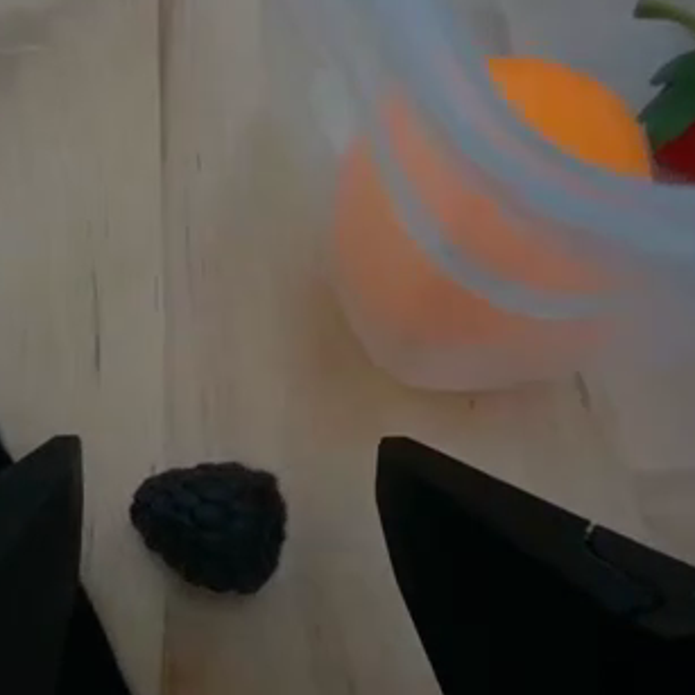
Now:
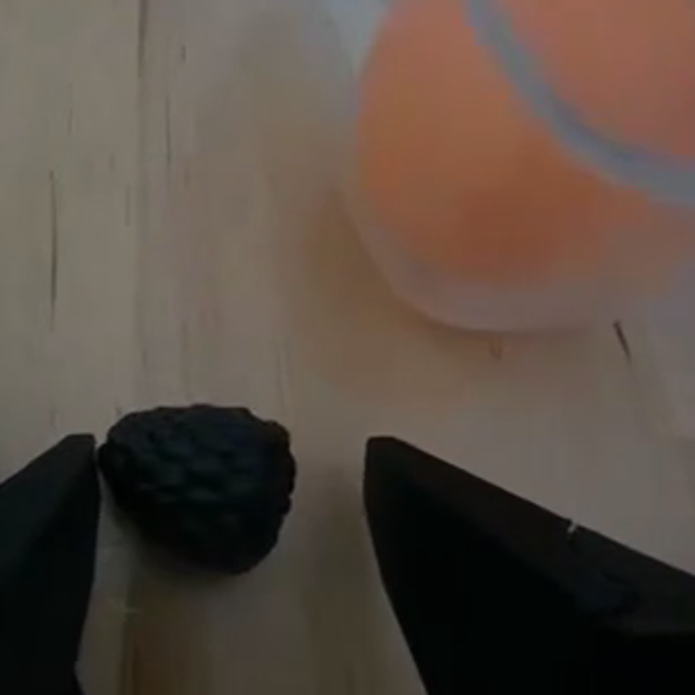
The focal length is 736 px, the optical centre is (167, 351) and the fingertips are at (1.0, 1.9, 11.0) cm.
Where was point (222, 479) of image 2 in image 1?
[221, 521]
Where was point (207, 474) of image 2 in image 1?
[209, 518]
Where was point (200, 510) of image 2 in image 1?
[208, 546]
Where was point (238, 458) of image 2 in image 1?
[233, 503]
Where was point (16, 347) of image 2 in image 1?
[70, 419]
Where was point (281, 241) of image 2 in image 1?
[283, 320]
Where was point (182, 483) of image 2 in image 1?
[191, 526]
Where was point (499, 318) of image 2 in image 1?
[467, 379]
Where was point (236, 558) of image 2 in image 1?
[242, 582]
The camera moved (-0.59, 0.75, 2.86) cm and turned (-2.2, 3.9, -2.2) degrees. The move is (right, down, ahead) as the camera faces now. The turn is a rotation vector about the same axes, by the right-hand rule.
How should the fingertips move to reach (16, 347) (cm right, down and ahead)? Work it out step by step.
Match in image 1: (70, 419)
Lens distortion: small
Without the rotation = (70, 419) rotated by (2.2, -3.9, 2.2) degrees = (17, 386)
Shift in y = 386 − 347 = 39 px
Pixels from centre = 386 − 351 = 35 px
Depth = (focal length × move down − pixels from centre × move ahead) ÷ shift = (736 × 0.75 − 35 × 2.86) ÷ 39 = (552 − 100.1) ÷ 39 = 451.9 ÷ 39 = 11.6 cm
Right of the camera = (x − centre x) × depth ÷ focal length = (16 − 167) × 11.6 ÷ 736 = -2.4 cm
Down from the camera = (y − centre y) × depth ÷ focal length = (347 − 351) × 11.6 ÷ 736 = -0.1 cm
From the fingertips = (right, down, depth) − fingertips = (-2.4, -0.1, 11.6) − (1.0, 1.9, 11.0) = (-3.4, -2.0, 0.6) cm
Is that point where the fingertips would close? maybe
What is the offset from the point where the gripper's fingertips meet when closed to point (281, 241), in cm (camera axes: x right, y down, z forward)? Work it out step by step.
Match in image 1: (283, 320)
Lens distortion: small
Without the rotation = (283, 320) rotated by (2.2, -3.9, 2.2) degrees = (234, 296)
Shift in y = 296 − 241 = 55 px
Pixels from centre = 296 − 351 = -55 px
Depth = (focal length × move down − pixels from centre × move ahead) ÷ shift = (736 × 0.75 − (-55) × 2.86) ÷ 55 = (552 − (-157.3)) ÷ 55 = 709.3 ÷ 55 = 12.9 cm
Right of the camera = (x − centre x) × depth ÷ focal length = (281 − 167) × 12.9 ÷ 736 = 2.0 cm
Down from the camera = (y − centre y) × depth ÷ focal length = (241 − 351) × 12.9 ÷ 736 = -1.9 cm
From the fingertips = (right, down, depth) − fingertips = (2.0, -1.9, 12.9) − (1.0, 1.9, 11.0) = (1.0, -3.8, 1.9) cm
Is that point where the fingertips would close? no
